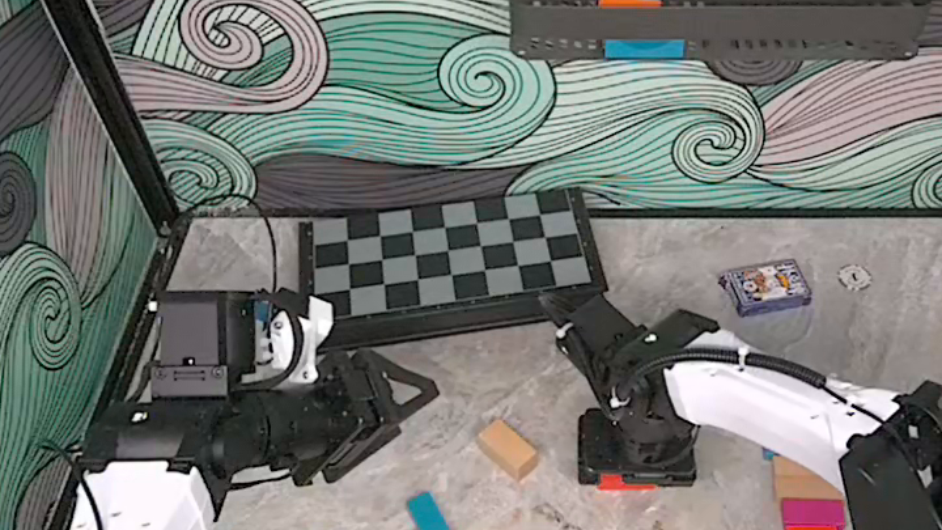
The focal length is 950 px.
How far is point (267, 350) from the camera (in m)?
0.732
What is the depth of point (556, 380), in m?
1.069
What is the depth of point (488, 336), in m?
1.113
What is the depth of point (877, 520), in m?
0.567
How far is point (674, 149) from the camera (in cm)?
121.4
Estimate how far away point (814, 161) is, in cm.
122.2
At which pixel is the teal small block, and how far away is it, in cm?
(435, 529), 94.0 cm
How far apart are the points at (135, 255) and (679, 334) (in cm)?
79.8
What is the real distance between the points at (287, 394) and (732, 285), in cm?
60.9
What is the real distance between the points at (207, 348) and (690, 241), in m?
0.714
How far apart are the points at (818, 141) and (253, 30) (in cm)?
69.3
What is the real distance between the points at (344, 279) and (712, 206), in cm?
48.4
